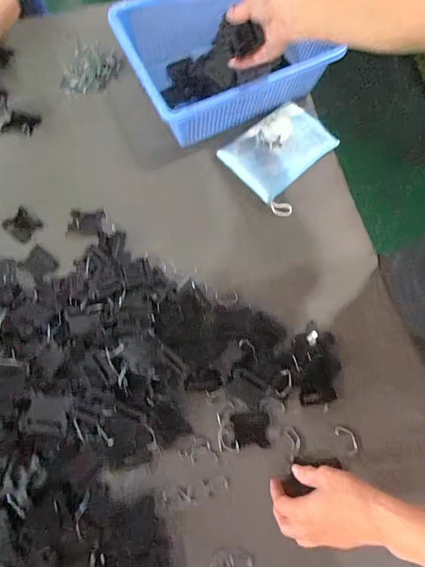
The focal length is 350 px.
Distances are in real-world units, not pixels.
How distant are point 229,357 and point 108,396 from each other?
0.165 m

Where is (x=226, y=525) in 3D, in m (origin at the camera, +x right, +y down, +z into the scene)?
(0.017, 0.297, 0.429)

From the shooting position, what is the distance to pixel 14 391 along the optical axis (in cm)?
41.8

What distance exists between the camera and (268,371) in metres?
0.476

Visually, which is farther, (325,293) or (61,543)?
(325,293)

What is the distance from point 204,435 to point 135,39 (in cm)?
61.3

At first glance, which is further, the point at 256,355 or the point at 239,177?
the point at 239,177

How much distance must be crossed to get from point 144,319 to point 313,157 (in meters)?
0.370

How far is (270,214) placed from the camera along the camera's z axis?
0.570 meters

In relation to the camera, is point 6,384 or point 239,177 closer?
point 6,384

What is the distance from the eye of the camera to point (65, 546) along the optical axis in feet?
1.335

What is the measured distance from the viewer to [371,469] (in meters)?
0.445

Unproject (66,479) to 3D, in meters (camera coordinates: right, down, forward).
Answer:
(-0.173, 0.233, 0.417)

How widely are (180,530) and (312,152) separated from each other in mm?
569

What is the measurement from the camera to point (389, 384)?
0.484 meters

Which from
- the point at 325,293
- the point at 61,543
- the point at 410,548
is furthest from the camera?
the point at 325,293

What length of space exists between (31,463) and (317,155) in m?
0.587

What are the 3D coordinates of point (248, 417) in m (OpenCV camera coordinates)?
(0.048, 0.177, 0.464)

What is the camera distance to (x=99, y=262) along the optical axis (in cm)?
51.6

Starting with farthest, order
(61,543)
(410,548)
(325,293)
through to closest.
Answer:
1. (325,293)
2. (61,543)
3. (410,548)

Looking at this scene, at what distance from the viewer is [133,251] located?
0.530 metres

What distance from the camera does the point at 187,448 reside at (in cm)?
45.4

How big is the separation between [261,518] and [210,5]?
765mm
